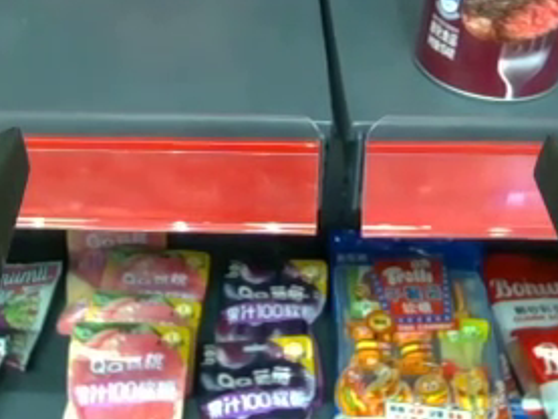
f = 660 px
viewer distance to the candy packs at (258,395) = 60.9 centimetres.
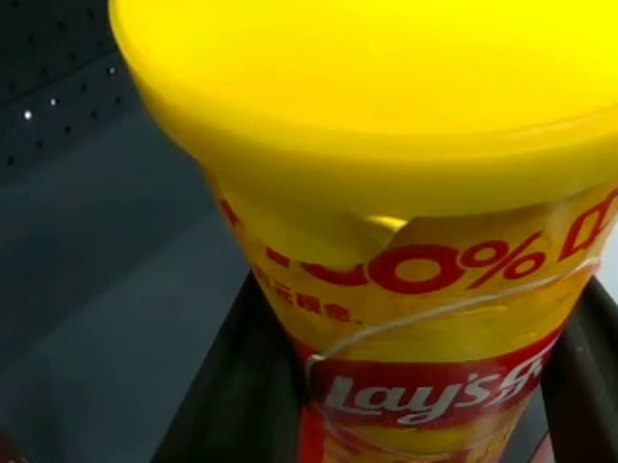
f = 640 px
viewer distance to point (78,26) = 48.0 centimetres.
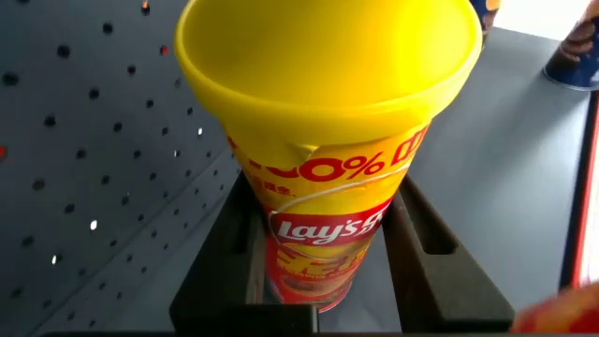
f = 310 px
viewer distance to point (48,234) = 17.9 centimetres.
